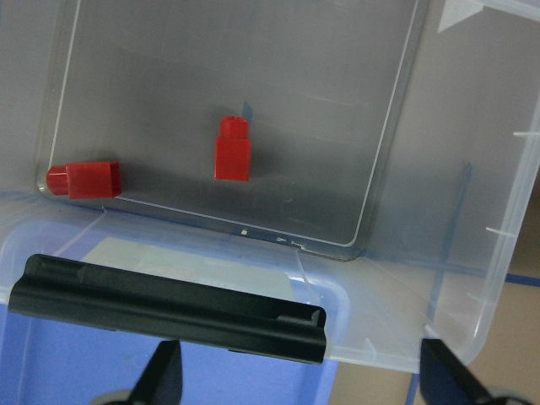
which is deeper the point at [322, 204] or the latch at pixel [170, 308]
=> The point at [322, 204] is the more distant one.
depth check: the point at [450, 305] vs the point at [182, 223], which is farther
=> The point at [182, 223].
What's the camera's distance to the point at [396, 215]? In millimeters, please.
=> The depth is 408 mm.
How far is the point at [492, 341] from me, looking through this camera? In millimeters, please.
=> About 441 mm.
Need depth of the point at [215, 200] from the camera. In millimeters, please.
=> It's 386 mm away.
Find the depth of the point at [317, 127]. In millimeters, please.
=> 388 mm.
